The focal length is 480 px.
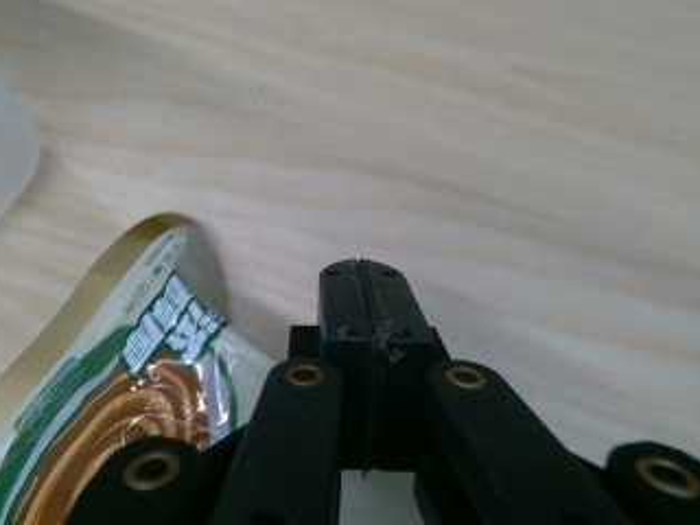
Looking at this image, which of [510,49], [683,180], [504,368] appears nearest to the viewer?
[504,368]

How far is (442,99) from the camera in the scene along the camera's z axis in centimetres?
16.8

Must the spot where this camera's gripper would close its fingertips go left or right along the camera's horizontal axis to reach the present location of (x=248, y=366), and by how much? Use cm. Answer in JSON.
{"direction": "left", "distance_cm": 2.2}

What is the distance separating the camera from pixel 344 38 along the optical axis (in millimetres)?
179

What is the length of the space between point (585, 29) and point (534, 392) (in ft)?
0.45

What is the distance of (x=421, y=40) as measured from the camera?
7.03 inches

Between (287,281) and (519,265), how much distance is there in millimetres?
68

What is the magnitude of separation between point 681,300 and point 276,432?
13.0cm

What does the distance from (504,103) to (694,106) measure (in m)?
0.06

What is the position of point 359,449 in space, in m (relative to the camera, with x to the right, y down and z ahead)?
(0.002, 0.032, 0.081)

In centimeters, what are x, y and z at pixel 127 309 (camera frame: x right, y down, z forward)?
(-5.2, 1.1, 10.6)

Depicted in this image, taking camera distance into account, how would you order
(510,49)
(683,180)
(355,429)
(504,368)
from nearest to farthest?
(355,429)
(504,368)
(683,180)
(510,49)

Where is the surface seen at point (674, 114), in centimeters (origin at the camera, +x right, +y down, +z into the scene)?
(10.7, -4.9, 16.7)

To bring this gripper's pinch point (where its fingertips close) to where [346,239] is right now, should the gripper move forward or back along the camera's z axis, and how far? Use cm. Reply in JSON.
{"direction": "forward", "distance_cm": 3.3}

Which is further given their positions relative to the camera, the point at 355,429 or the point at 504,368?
the point at 504,368

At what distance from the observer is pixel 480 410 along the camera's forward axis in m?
0.07

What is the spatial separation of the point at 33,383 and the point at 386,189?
11.5cm

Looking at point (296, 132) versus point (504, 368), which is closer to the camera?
point (504, 368)

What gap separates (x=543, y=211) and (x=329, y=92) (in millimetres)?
82

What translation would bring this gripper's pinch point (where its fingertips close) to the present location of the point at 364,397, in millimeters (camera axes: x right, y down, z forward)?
(3, 14, -33)

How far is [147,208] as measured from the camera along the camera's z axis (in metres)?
0.15

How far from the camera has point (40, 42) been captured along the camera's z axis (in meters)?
0.18

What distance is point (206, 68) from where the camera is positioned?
0.17 meters

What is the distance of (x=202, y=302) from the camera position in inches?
4.47

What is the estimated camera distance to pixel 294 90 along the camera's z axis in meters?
0.17

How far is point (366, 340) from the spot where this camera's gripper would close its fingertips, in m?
0.04
